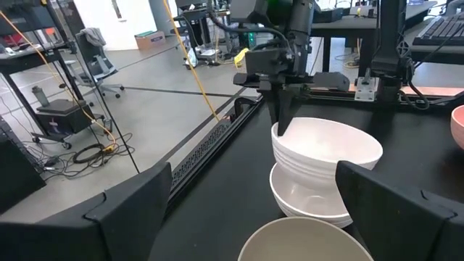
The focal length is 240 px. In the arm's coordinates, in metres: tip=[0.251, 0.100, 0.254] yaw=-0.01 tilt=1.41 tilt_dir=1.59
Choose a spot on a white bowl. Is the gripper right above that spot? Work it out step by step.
White bowl: pixel (320, 141)
Spot straight below the gripper: below the picture
Gap right in the picture ≈ 0.114 m
Gap up in the picture ≈ 0.255 m
Picture right, in the arm's axes = (cos(yaw), sin(yaw)) = (cos(-0.01), sin(-0.01)) = (1.000, -0.010)
Picture up, in the arm's axes = (-sin(yaw), cos(yaw)) = (0.010, 1.000)
Move = gap right · picture right + gap up · picture up = 0.114 · (1.000, -0.010) + 0.255 · (0.010, 1.000) = (0.117, 0.254) m
Target = tip + move = (0.251, 0.100) + (0.117, 0.254) = (0.368, 0.354) m
Distance to move = √(0.117² + 0.254²) = 0.280 m
Lined up (within 0.02 m)? 0.280 ≥ 0.02, so no
